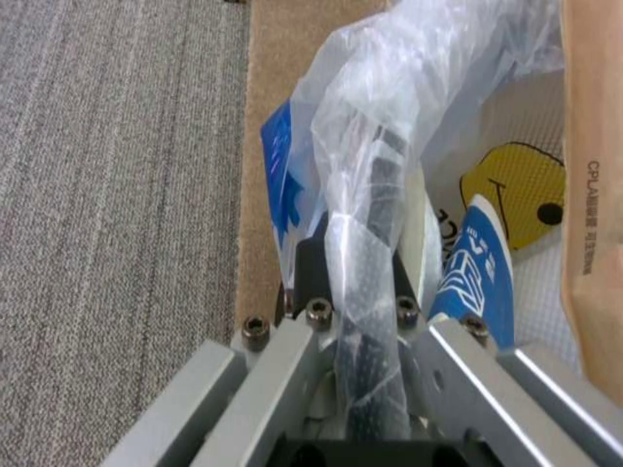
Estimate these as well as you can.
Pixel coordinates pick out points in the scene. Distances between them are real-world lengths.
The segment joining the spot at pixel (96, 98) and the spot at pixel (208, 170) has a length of 17.4cm.
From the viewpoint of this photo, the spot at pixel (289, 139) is 15.7cm away.
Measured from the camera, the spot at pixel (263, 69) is 49.9cm away.
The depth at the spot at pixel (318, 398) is 9.1cm.
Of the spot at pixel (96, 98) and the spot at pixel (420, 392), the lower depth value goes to the spot at pixel (420, 392).
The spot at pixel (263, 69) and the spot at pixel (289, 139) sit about 38.3cm from each other.
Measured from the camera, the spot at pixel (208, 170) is 43.2cm away.
